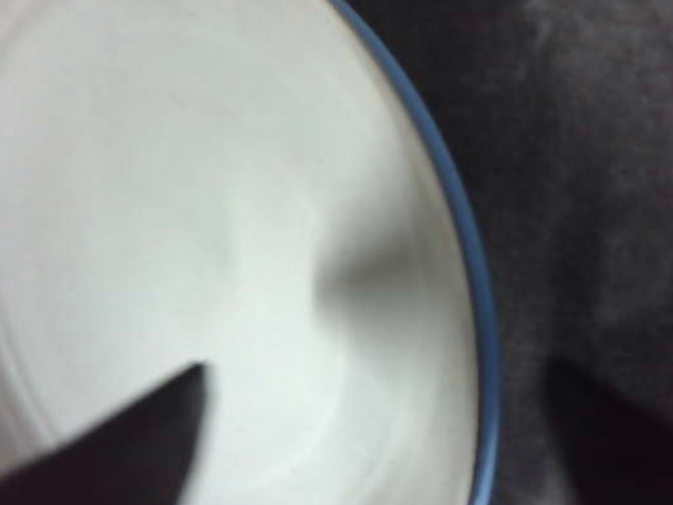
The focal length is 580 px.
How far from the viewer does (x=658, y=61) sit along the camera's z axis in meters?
0.107

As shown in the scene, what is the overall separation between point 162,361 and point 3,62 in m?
0.103

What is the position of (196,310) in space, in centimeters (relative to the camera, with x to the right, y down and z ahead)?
(-4.1, 1.7, 17.6)

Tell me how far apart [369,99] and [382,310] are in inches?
1.94

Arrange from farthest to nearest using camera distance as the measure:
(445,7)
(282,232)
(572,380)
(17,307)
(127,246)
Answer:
(17,307)
(127,246)
(282,232)
(445,7)
(572,380)

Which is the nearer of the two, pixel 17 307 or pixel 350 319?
pixel 350 319

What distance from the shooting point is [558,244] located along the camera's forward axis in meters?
0.122

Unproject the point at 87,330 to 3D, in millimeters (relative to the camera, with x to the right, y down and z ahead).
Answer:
(-82, 26, 200)

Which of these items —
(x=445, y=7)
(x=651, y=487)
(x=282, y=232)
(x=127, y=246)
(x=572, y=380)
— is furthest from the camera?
(x=127, y=246)

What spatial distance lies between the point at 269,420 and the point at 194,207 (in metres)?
0.063

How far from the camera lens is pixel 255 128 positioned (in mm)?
150

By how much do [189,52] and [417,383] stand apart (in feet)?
0.330

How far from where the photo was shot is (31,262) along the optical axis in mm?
206

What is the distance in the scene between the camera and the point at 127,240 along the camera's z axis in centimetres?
18.6

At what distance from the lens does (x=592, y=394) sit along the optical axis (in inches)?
3.96

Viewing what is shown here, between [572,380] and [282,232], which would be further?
[282,232]

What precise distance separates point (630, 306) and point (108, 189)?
0.150 meters

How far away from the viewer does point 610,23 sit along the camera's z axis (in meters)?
0.112

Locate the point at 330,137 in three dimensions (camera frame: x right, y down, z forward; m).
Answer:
(-0.001, -0.027, 0.135)

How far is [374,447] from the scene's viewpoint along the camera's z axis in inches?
5.72

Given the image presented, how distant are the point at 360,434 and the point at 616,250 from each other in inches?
2.98

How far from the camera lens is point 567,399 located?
0.354 ft

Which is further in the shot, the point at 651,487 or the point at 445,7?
the point at 445,7
